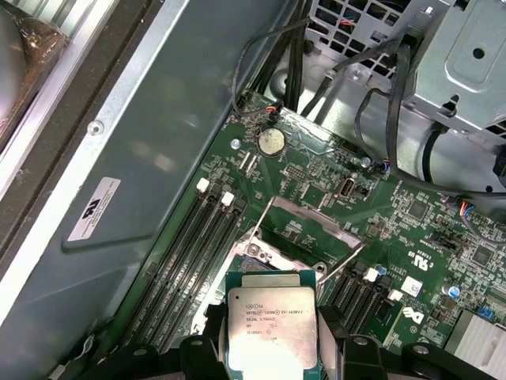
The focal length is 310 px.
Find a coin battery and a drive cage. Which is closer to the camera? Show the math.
Coin battery: pixel (273, 142), depth ≈ 23.8 cm
Drive cage: pixel (458, 55), depth ≈ 16.1 cm
Comparison: 16.1 < 23.8
Closer to the camera: drive cage
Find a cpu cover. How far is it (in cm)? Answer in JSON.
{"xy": [316, 217], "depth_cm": 23.7}
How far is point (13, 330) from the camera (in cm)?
12.3
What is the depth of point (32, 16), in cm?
27.6
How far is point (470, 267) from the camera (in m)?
0.232
